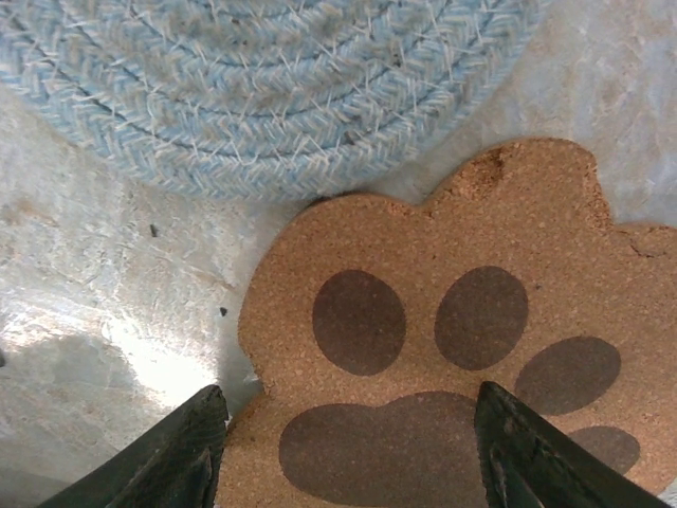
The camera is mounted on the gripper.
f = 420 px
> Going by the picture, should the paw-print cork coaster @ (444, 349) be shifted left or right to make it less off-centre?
left
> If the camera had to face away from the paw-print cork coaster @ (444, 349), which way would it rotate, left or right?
left
